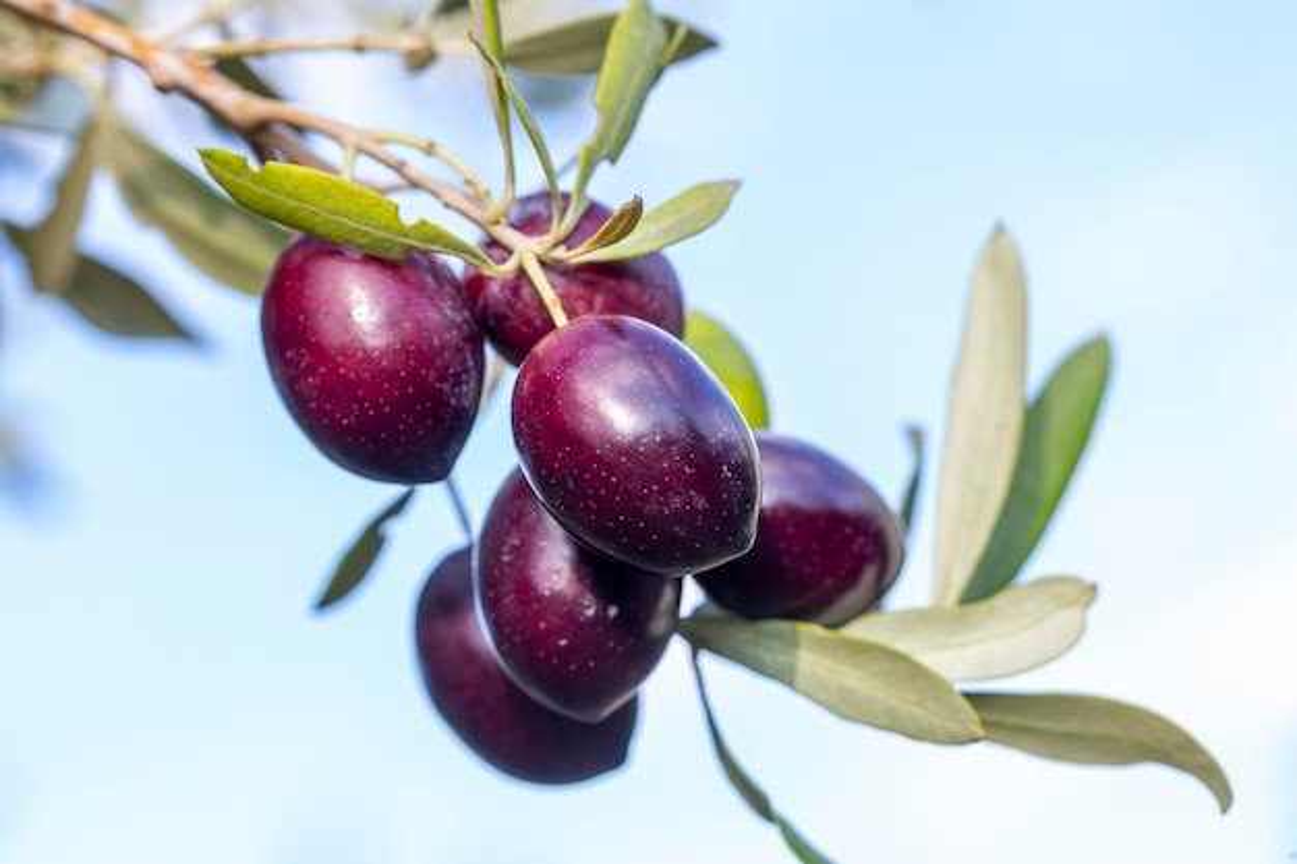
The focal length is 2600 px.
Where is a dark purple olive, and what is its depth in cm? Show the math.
Location: (637, 446)
Edge pixels: (543, 338), (734, 556)
Apparent size = √((734 − 543)² + (556 − 338)²) = 290 px
Actual size ≈ 2.2 cm
Distance = focal length × actual size ÷ apparent size = 2600 × 2.2 ÷ 290 = 19.7 cm
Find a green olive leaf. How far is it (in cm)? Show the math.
Location: (983, 419)
Edge pixels: (954, 601), (1007, 237)
Apparent size = √((1007 − 954)² + (601 − 237)²) = 368 px
Actual size ≈ 3.6 cm
Distance = focal length × actual size ÷ apparent size = 2600 × 3.6 ÷ 368 = 25.4 cm
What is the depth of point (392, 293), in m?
0.208
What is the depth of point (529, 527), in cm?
21.6
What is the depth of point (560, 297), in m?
0.211
